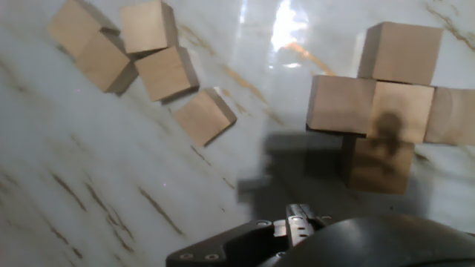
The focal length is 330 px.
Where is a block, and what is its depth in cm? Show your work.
Position in the image: (399, 55)
Edges: (364, 48), (437, 57)
Span in the image = √((437 − 364)² + (57 − 48)²) = 74 px
Real span ≈ 7.3 cm
Distance = focal length × real span / span in the image = 330 × 7.3 / 74 = 32.6 cm
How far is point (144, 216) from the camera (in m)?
0.458
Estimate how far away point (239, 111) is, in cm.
42.2
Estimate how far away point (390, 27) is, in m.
0.330
